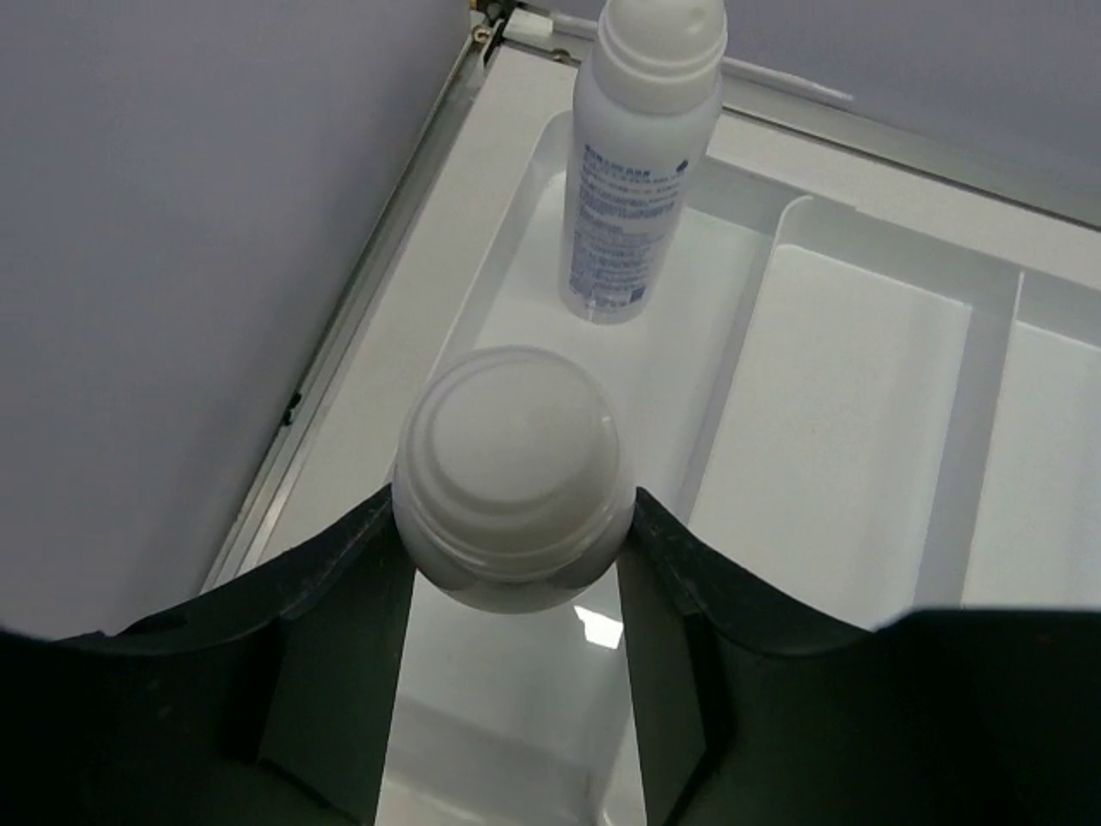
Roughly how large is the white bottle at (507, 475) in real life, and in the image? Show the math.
Physical size ≈ 4.4 cm
Edges: (473, 354), (545, 609)
Size in the image = √((545 − 473)² + (609 − 354)²) = 265 px
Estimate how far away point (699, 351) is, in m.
0.294
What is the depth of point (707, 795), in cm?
7.3
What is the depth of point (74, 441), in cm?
19.4
